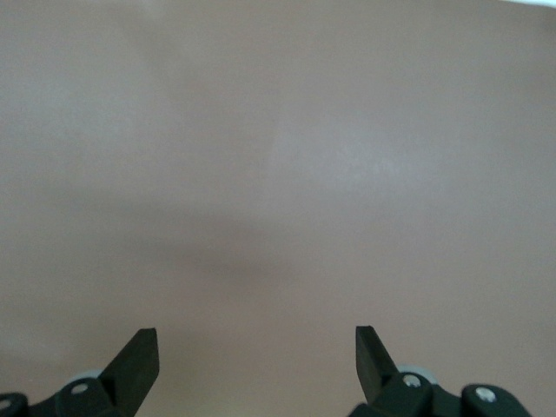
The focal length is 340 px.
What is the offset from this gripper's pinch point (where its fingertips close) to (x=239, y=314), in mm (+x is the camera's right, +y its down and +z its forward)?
(-71, 149, 508)

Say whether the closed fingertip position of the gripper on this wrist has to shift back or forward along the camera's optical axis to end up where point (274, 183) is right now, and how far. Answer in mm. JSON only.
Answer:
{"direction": "forward", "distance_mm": 483}

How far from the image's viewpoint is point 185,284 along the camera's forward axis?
677 mm

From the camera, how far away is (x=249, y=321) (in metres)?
0.672

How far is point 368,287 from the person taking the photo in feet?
2.119

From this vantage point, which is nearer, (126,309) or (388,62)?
(388,62)

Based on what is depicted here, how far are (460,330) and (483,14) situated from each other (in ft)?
1.903

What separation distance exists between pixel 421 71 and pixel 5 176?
852 mm

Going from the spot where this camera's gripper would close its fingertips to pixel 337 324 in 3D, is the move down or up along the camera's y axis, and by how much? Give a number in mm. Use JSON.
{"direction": "down", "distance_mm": 165}

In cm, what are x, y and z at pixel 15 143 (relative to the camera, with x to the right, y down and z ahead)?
(-54.5, -13.6, 68.5)

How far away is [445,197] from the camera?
0.621m

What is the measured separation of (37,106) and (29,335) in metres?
0.484

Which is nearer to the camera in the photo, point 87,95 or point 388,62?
point 388,62

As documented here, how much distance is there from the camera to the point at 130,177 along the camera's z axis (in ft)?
2.199

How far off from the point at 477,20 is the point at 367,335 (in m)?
0.678

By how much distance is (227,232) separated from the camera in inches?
26.04

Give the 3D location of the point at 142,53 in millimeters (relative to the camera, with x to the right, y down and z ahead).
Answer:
(-268, -304, 649)

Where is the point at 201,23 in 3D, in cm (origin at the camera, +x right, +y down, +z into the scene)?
(-15.0, -35.4, 63.5)

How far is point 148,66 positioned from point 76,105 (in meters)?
0.167

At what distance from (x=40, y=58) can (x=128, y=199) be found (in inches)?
13.04

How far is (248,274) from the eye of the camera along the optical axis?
664mm

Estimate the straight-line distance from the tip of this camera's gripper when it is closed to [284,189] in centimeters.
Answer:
49.2

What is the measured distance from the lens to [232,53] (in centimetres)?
63.4

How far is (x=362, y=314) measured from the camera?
2.135 feet
